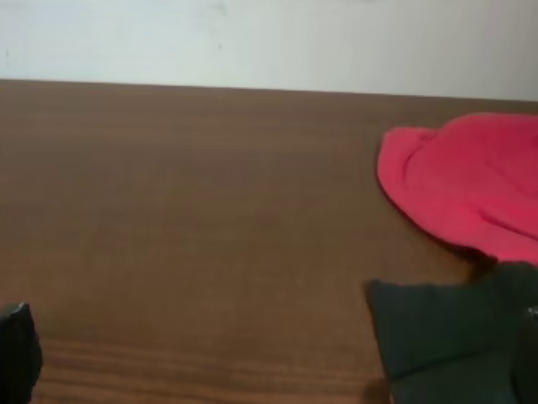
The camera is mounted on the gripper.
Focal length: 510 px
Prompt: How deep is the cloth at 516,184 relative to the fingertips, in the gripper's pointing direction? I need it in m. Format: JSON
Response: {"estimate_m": 0.320}

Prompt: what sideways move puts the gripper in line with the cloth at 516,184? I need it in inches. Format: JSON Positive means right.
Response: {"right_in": 8.3}

